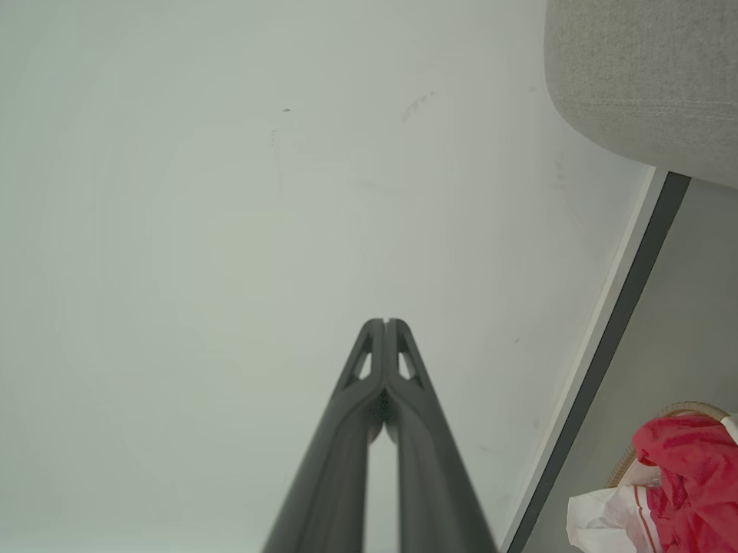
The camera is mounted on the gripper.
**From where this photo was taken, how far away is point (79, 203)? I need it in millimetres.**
536mm

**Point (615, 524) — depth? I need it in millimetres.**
438mm

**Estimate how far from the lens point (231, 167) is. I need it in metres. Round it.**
0.53m

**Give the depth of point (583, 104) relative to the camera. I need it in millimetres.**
307mm

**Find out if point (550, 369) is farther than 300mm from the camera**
Yes

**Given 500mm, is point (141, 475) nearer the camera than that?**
No

